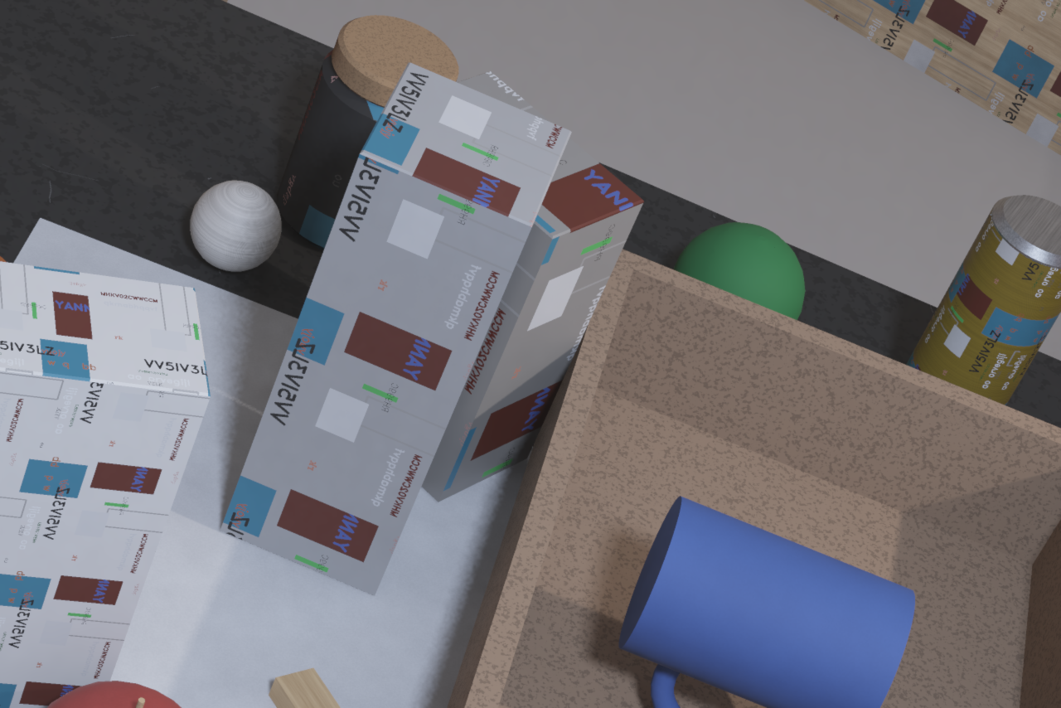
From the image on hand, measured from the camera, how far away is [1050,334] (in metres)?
3.254

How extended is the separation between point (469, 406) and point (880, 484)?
23.6cm

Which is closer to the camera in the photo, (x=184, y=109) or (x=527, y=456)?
(x=527, y=456)

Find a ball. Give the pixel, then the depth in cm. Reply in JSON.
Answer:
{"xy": [235, 225], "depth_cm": 131.8}

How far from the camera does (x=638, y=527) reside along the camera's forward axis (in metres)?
1.301

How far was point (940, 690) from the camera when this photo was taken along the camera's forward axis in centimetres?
128.6

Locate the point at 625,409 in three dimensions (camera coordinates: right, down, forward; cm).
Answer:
(4.5, 2.7, 136.3)

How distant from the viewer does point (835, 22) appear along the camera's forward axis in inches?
142.93

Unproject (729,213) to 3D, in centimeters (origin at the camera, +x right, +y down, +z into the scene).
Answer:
(22.6, -15.9, 322.2)

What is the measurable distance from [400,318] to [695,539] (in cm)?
14.9

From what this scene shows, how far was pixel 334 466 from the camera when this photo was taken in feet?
3.866

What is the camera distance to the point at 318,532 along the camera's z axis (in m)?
1.201

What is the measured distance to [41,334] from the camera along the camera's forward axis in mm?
973

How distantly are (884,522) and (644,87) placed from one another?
2.038 meters

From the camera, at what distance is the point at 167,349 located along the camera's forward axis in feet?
3.244

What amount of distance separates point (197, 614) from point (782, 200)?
7.115ft

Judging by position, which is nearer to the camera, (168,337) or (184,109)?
(168,337)

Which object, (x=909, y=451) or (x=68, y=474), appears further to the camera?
(x=909, y=451)

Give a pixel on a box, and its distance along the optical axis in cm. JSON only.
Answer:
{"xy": [392, 325], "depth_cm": 113.1}
